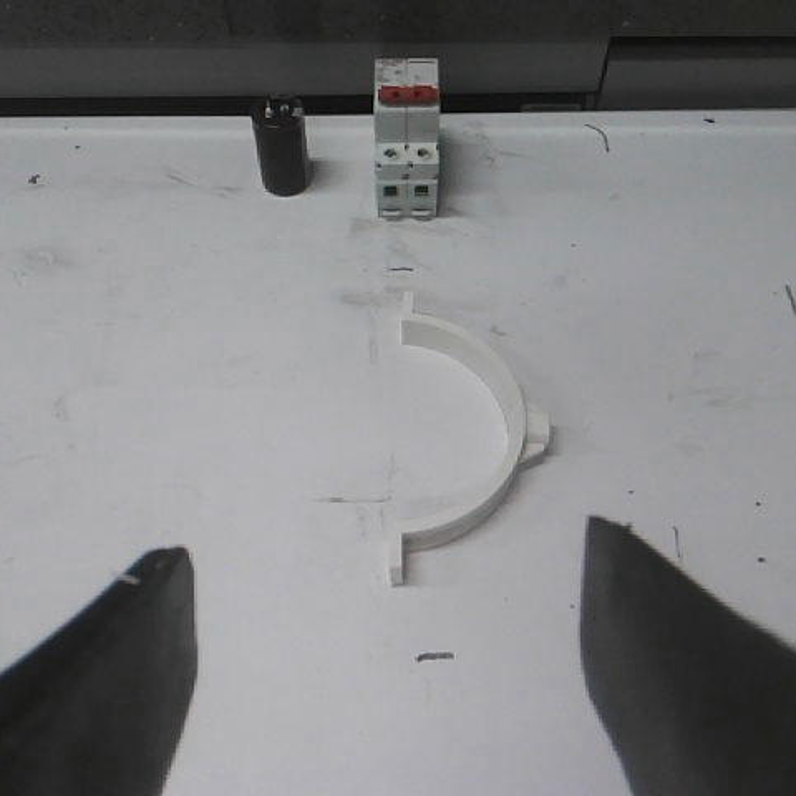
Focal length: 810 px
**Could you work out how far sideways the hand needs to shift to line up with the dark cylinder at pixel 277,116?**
2.4 in left

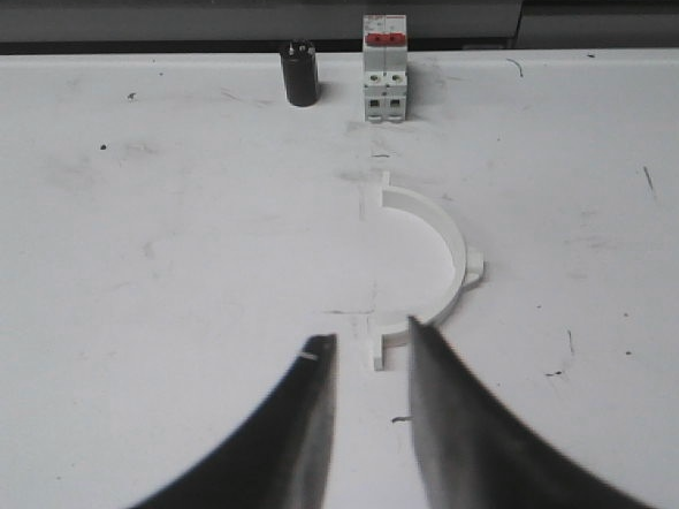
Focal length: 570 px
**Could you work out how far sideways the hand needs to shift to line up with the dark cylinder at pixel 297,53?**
2.4 in left

